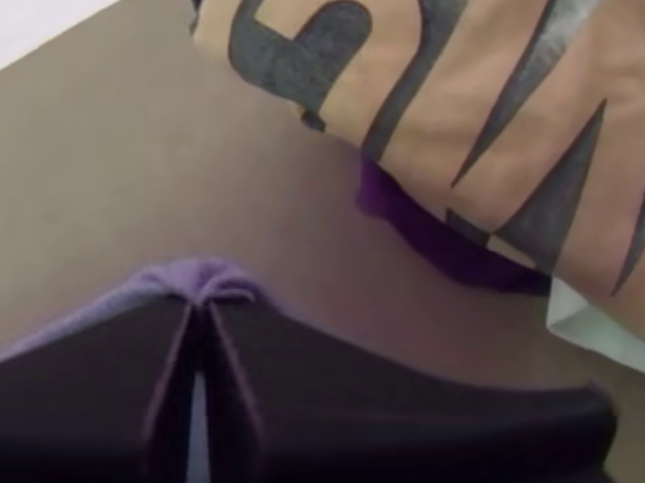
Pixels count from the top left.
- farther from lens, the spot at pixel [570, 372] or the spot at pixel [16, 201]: The spot at pixel [16, 201].
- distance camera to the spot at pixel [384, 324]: 188 mm.
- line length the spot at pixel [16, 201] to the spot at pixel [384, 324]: 156 mm.
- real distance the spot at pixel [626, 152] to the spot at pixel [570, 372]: 89 mm.
